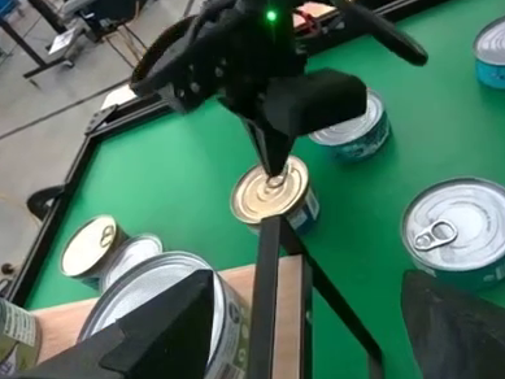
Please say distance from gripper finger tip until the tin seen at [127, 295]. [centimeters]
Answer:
13.0 cm
